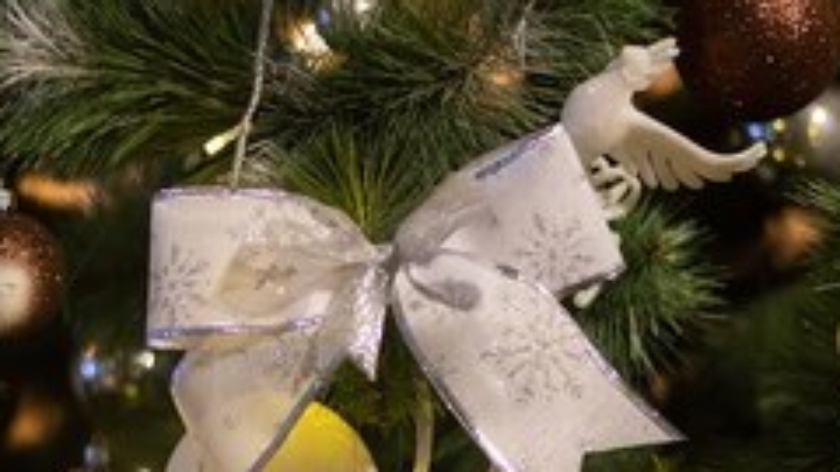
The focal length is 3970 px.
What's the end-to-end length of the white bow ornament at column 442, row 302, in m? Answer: 0.192 metres
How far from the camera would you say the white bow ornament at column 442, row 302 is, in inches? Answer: 55.6 inches
